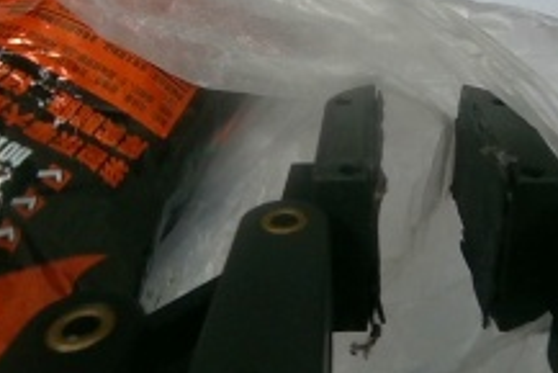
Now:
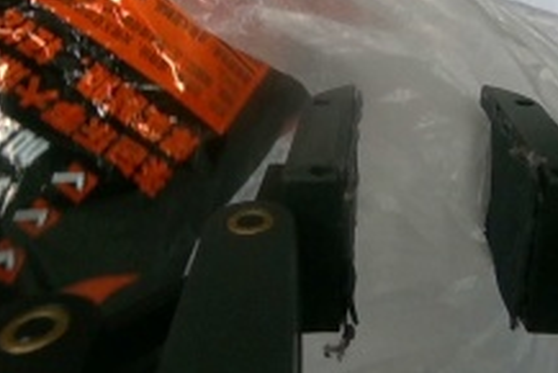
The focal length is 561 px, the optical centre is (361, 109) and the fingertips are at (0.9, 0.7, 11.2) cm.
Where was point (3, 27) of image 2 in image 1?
out of view
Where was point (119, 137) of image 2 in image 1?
[85, 144]
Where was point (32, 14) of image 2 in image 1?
[7, 59]
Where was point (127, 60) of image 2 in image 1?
[85, 87]
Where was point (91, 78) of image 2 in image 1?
[58, 102]
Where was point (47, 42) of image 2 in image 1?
[22, 78]
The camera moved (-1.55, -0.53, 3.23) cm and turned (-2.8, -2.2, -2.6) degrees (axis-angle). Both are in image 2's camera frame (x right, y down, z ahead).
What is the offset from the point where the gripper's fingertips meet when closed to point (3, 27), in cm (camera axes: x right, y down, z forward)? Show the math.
Match in image 1: out of view, so can't triangulate
Depth by eye ≈ 12.0 cm
Right of the camera = (x − centre x) × depth / focal length = (3 − 361) × 12.0 / 561 = -7.7 cm
Down from the camera = (y − centre y) × depth / focal length = (27 − 109) × 12.0 / 561 = -1.8 cm
From the fingertips = (right, down, depth) − fingertips = (-7.7, -1.8, 12.0) − (0.9, 0.7, 11.2) = (-8.6, -2.5, 0.8) cm
Would closing now pinch that exact spot? no
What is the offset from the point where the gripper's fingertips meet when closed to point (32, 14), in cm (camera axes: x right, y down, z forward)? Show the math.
Match in image 1: (7, 59)
Lens distortion: small
Corrected for the turn = (7, 59) rotated by (2.8, 2.2, 2.6) degrees = (38, 17)
Disparity in x = 38 − 32 = 6 px, too small to triangulate
Depth by eye ≈ 12.3 cm
Right of the camera = (x − centre x) × depth / focal length = (32 − 361) × 12.3 / 561 = -7.2 cm
Down from the camera = (y − centre y) × depth / focal length = (14 − 109) × 12.3 / 561 = -2.1 cm
From the fingertips = (right, down, depth) − fingertips = (-7.2, -2.1, 12.3) − (0.9, 0.7, 11.2) = (-8.1, -2.8, 1.1) cm
Would closing now pinch that exact spot? no
